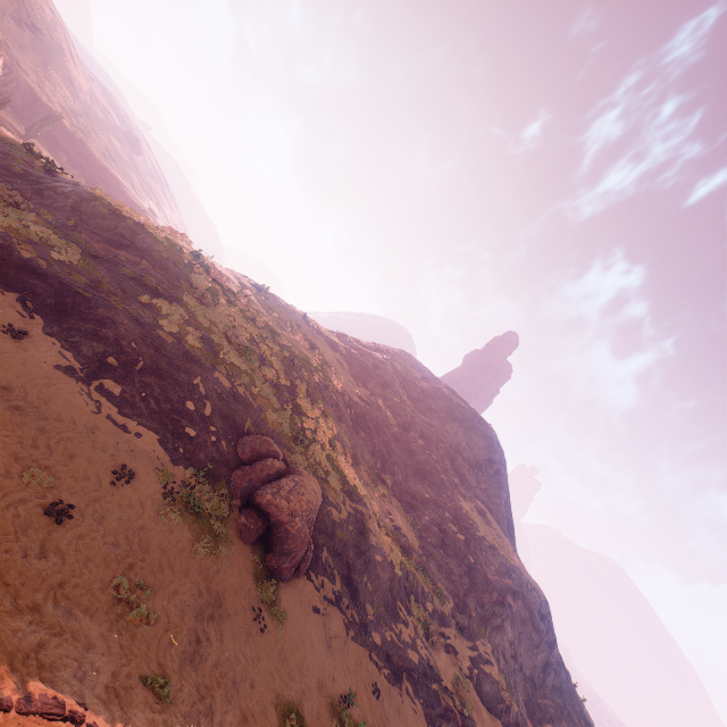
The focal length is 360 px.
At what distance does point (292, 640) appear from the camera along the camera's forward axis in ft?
39.7

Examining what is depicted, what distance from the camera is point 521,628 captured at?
29.4m

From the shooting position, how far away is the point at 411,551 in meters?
24.8

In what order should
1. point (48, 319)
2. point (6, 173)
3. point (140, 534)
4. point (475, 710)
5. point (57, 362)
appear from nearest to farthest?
point (140, 534), point (57, 362), point (48, 319), point (6, 173), point (475, 710)

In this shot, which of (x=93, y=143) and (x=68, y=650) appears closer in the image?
(x=68, y=650)

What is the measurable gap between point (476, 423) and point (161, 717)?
173ft

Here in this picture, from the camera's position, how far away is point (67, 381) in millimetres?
11305

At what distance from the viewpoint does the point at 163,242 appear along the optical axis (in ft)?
67.1

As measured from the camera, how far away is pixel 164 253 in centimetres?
1983

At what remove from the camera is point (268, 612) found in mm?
11992

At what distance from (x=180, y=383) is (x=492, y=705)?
81.8ft

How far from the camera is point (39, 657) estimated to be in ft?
18.2

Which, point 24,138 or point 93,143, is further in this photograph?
point 93,143

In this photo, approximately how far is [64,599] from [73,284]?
38.3 ft

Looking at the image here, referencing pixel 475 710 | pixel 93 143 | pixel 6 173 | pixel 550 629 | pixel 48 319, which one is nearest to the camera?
pixel 48 319

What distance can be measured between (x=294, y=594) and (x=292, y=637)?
162 centimetres

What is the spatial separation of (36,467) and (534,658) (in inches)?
1502

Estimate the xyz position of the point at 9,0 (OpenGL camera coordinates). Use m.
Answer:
(-55.12, 56.54, -56.62)

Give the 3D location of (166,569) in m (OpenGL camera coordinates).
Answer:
(-5.27, -5.52, -9.73)

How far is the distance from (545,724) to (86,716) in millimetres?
36626

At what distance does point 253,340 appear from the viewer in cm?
2250

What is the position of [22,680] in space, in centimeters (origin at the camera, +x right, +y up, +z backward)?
(-473, -440, -504)

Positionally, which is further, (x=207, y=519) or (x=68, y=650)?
(x=207, y=519)
